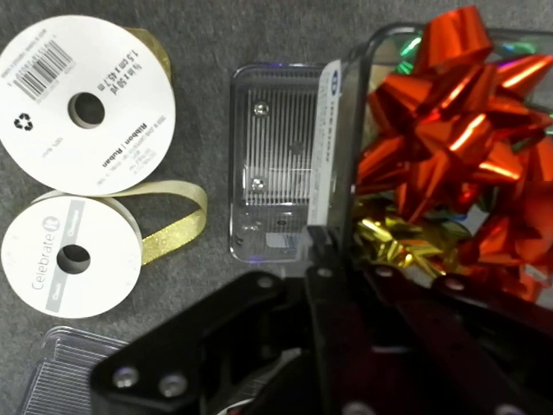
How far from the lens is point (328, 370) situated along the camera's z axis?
0.257 feet

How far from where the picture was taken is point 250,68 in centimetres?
26.9

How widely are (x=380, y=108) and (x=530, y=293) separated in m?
0.083

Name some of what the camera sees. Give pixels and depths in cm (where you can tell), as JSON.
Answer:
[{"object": "smaller spool", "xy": [31, 253], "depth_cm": 25.2}, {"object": "gold gift bow", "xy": [401, 238], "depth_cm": 15.2}, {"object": "clear plastic container", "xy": [351, 120]}, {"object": "shiny red gift bow", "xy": [465, 127], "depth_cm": 13.9}, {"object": "white ribbon spool", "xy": [44, 132], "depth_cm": 23.3}]

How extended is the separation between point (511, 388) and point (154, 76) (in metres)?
0.222

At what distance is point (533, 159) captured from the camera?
0.480 feet

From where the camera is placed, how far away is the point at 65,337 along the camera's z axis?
29.0 centimetres

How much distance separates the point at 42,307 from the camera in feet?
0.859

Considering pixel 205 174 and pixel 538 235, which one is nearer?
pixel 538 235

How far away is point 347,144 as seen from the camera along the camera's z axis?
5.55 inches

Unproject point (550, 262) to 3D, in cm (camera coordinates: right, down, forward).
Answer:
(9.5, 1.9, 15.2)

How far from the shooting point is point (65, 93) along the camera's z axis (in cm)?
23.0

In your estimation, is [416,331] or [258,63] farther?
[258,63]

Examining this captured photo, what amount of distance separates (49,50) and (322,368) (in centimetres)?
22.4

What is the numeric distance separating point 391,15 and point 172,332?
0.843 feet

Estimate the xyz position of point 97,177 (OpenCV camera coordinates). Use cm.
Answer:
(-10.6, -1.8, 24.7)

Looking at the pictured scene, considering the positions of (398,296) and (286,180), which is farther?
(286,180)

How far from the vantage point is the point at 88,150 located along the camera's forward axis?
242mm
